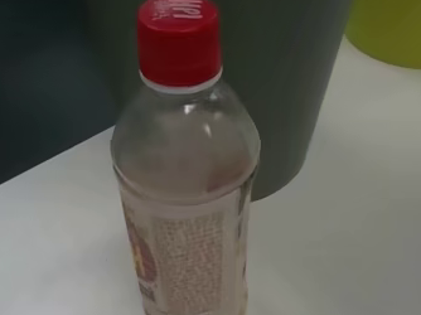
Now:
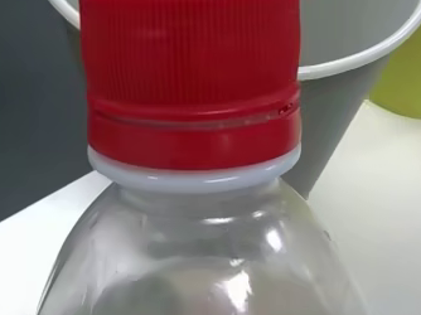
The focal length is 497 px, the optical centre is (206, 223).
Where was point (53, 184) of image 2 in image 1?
hidden
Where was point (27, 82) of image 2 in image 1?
[45, 132]
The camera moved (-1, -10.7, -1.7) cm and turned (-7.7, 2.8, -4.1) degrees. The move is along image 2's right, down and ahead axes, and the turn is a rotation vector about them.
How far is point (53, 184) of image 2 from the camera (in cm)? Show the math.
Match in image 1: hidden, so can't triangulate
Depth: about 137.1 cm
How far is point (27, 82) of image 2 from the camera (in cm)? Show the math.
Match in image 1: (45, 132)
Lens distortion: small
With the camera's turn undone = (45, 132) rotated by (7.7, -2.8, 4.1) degrees = (21, 46)
Shift in y = 46 - 82 = -36 px
Pixels from centre = 46 - 223 = -177 px
Depth = (focal length * move down - pixels from centre * move ahead) / shift = (497 * (-10.7) - (-177) * (-1.7)) / (-36) = (-5317.9 - 300.9) / (-36) = -5618.8 / (-36) = 156.1 cm
